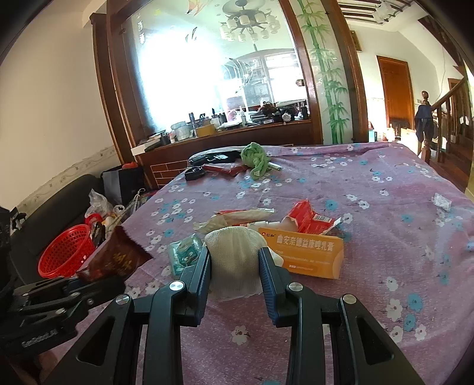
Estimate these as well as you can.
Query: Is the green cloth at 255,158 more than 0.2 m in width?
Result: no
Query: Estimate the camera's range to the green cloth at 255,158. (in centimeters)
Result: 50 cm
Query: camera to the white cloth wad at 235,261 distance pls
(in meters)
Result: 0.11 m
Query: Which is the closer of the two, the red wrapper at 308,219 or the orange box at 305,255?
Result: the orange box
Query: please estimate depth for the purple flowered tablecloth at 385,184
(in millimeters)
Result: 300 mm
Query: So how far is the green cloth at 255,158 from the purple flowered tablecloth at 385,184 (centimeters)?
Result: 35 cm
